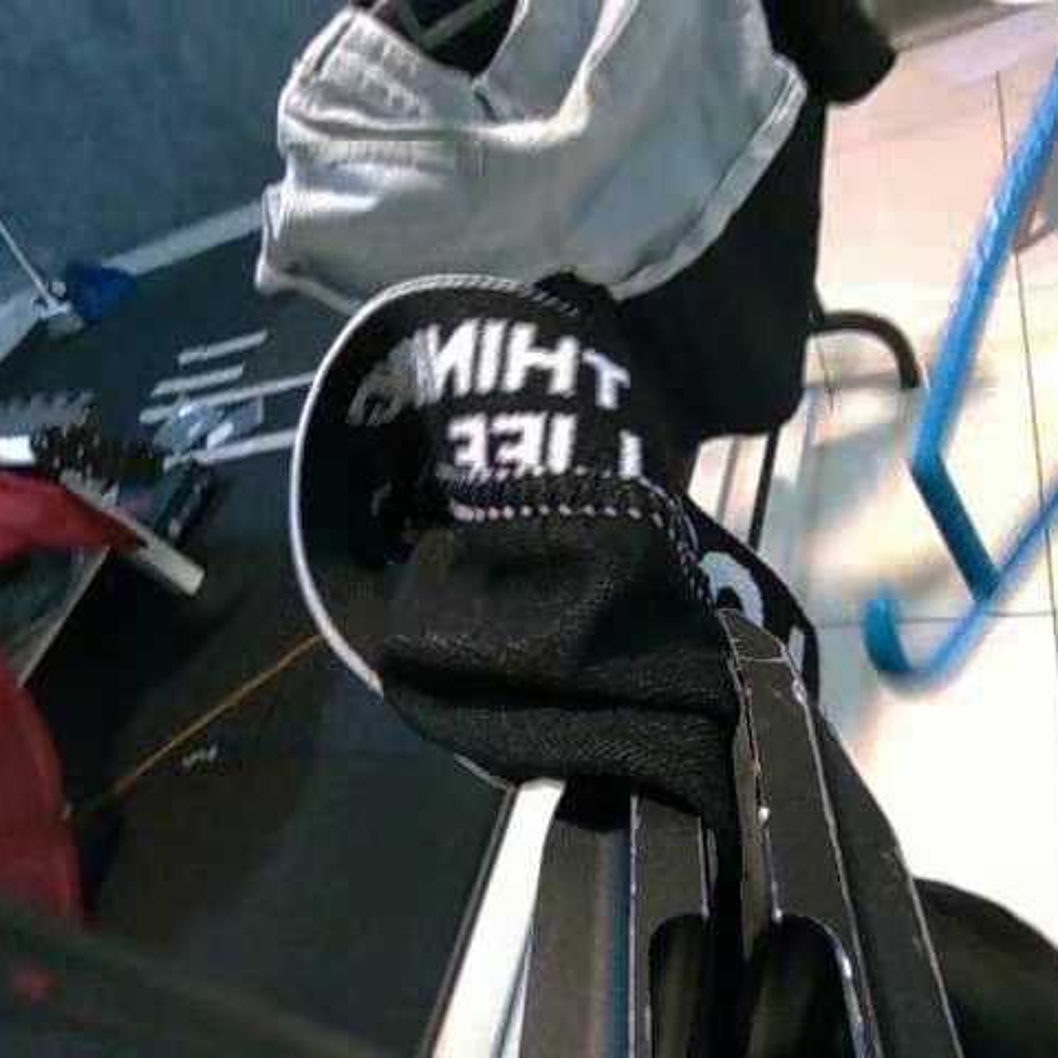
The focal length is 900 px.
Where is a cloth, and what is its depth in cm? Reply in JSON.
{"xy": [622, 122], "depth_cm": 53.0}
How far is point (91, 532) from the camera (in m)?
1.28
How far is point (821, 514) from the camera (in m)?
1.19
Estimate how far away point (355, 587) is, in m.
0.12
